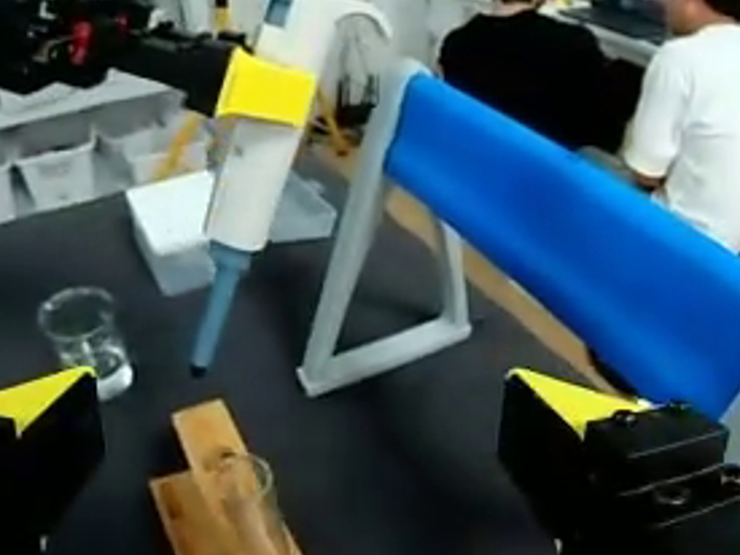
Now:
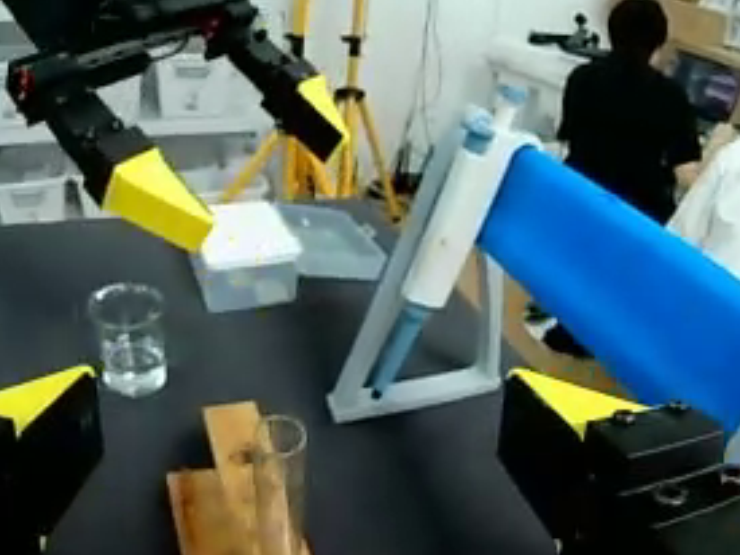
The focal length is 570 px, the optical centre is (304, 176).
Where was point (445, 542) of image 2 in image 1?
[438, 509]
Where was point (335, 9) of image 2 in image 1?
out of view
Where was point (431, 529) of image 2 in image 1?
[422, 497]
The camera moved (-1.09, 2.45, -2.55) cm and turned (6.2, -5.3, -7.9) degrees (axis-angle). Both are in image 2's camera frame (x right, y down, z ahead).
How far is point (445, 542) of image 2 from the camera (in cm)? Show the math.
Match in image 1: (438, 509)
Lens distortion: too large to triangulate
Depth: about 33.7 cm
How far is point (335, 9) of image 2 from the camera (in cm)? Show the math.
Match in image 1: out of view, so can't triangulate
Depth: about 240.7 cm
